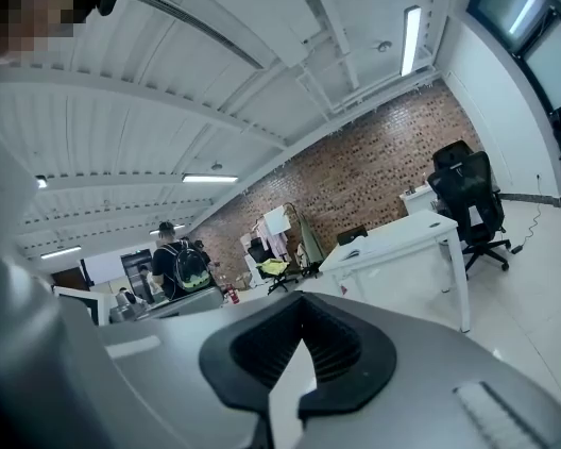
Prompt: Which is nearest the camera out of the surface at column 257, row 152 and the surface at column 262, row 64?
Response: the surface at column 262, row 64

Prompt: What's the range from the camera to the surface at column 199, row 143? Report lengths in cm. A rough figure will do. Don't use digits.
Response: two hundred thirty-three centimetres

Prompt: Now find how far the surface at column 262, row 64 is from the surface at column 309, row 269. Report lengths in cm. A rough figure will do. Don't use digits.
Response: three hundred fifteen centimetres

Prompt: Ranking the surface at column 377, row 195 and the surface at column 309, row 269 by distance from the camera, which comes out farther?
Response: the surface at column 309, row 269

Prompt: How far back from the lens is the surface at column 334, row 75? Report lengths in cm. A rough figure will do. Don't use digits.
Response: one hundred seventy-one centimetres

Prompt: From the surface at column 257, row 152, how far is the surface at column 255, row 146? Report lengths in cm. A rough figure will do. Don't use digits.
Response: twenty-eight centimetres

